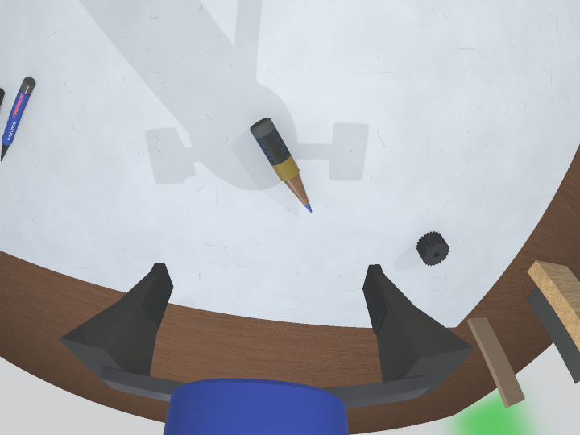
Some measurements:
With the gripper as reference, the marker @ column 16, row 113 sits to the left.
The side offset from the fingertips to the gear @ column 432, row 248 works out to 162 mm right.
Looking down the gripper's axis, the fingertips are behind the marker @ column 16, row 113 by 95 mm.
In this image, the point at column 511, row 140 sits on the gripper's right.
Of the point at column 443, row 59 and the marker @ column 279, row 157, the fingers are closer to the marker @ column 279, row 157.
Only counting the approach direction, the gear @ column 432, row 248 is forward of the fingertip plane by 97 mm.
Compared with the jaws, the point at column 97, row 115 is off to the left.
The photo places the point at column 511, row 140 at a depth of 214 mm.
